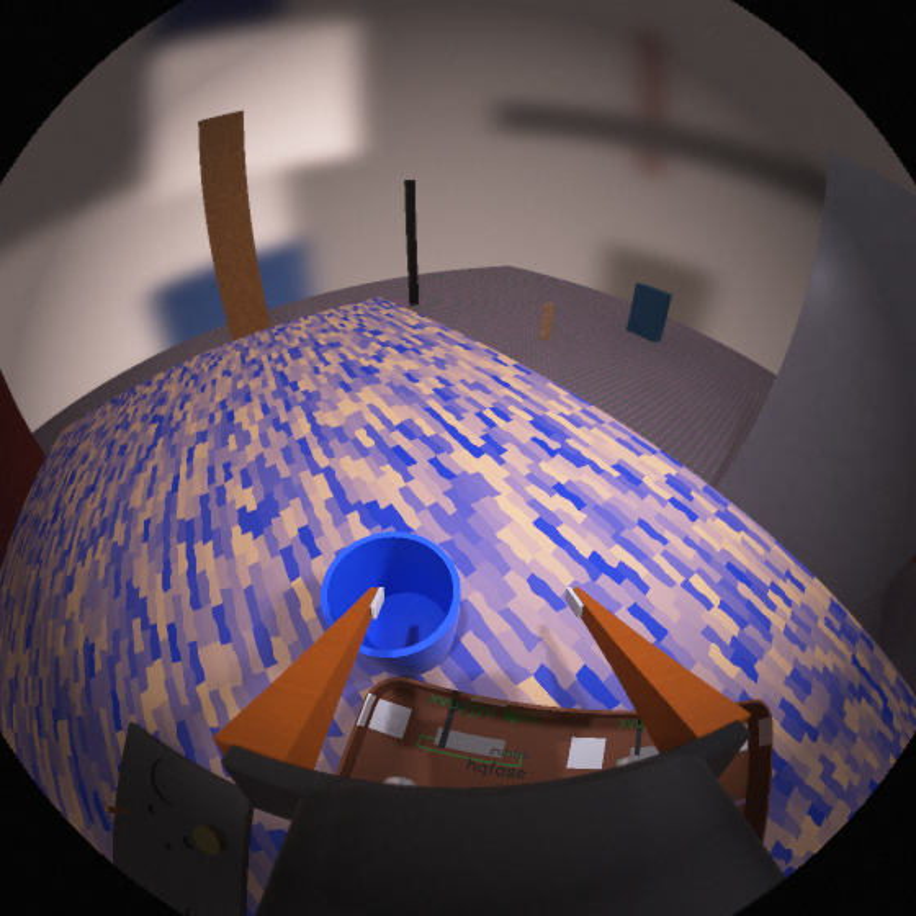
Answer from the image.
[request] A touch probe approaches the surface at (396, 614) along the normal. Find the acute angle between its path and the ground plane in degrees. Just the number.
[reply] 90
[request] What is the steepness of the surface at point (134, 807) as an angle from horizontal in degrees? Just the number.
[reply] 1
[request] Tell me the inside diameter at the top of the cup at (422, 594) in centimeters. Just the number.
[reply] 6.4
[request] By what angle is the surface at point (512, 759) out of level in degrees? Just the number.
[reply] 0
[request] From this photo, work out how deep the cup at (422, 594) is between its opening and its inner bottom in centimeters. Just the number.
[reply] 6.4
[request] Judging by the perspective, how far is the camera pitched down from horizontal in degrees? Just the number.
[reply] 42
